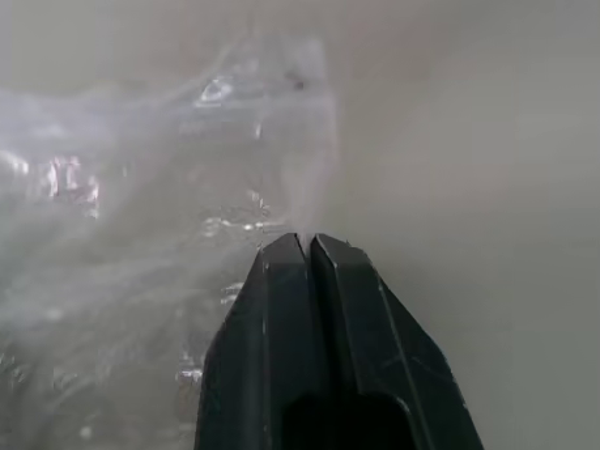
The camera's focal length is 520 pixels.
[request] Depth of pixel x=408, y=411 from the viewer?
1: 3.9 cm 2: 5.9 cm 3: 2.6 cm
[reply] 2
[request] please estimate depth for pixel x=243, y=185
1: 43.0 cm 2: 10.6 cm 3: 5.2 cm 4: 21.3 cm
[reply] 2
[request] Estimate depth: pixel x=196, y=272.
1: 6.1 cm 2: 10.2 cm 3: 3.6 cm
[reply] 2
